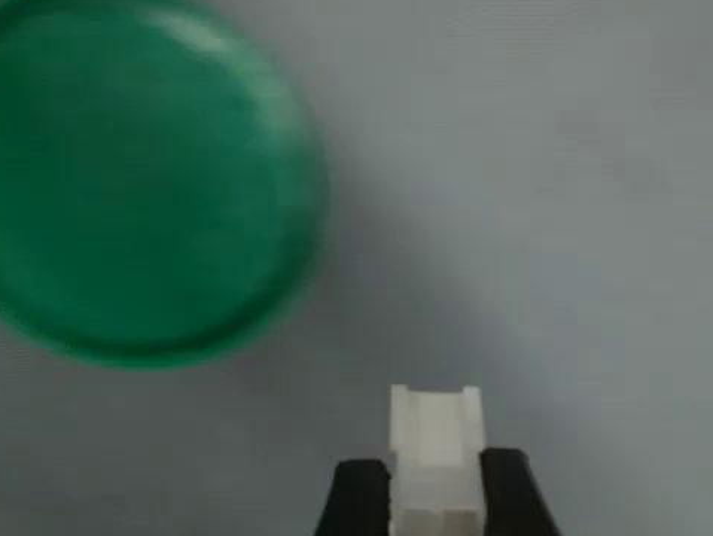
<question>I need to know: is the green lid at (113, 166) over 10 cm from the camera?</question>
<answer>Yes</answer>
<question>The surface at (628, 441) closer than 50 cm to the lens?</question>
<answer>Yes</answer>
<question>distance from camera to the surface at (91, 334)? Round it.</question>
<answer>21 cm</answer>
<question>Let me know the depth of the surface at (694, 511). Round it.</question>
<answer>24 cm</answer>
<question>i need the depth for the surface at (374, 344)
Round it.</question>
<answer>22 cm</answer>
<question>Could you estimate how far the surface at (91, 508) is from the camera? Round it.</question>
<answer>23 cm</answer>
